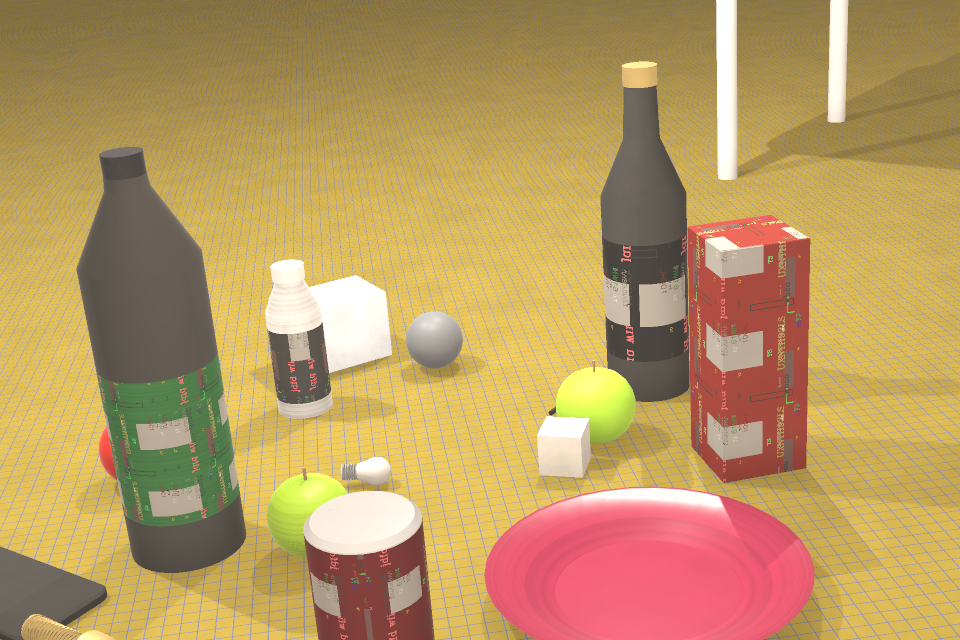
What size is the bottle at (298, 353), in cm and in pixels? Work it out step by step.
Physical size ≈ 14.9 cm
Endpoints: (286, 260), (307, 417)
Size in pixels = √((307 - 286)² + (417 - 260)²) = 158 px
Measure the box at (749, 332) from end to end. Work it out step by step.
Physical size ≈ 20.7 cm
Endpoints: (749, 218), (749, 478)
Size in pixels = 478 - 218 = 260 px
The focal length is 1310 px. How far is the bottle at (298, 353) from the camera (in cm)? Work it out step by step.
Depth = focal length · physical size / size in pixels = 1310 · 14.9 / 158 = 123.5 cm
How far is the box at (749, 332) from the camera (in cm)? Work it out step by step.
Depth = focal length · physical size / size in pixels = 1310 · 20.7 / 260 = 104.3 cm
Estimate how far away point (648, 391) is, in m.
1.191
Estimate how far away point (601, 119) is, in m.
2.295
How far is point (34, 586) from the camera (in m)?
0.958
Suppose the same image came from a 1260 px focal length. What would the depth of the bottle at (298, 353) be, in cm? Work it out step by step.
Depth = focal length · physical size / size in pixels = 1260 · 14.9 / 158 = 118.8 cm
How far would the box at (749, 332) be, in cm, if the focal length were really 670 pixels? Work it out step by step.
Depth = focal length · physical size / size in pixels = 670 · 20.7 / 260 = 53.3 cm
